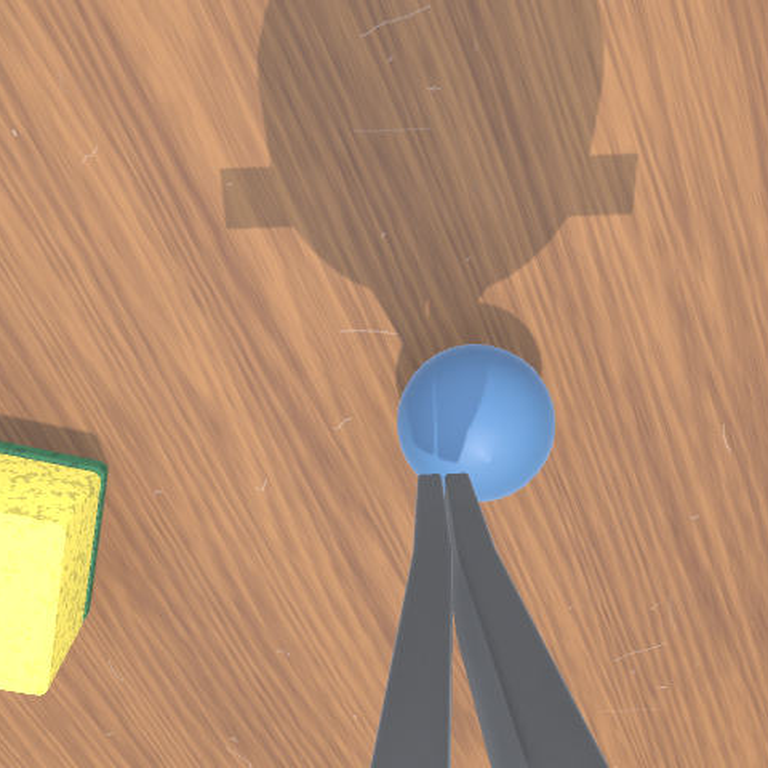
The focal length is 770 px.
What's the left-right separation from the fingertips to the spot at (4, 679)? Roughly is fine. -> left by 5 inches
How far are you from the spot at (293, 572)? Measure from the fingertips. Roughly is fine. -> 4 inches
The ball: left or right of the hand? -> right
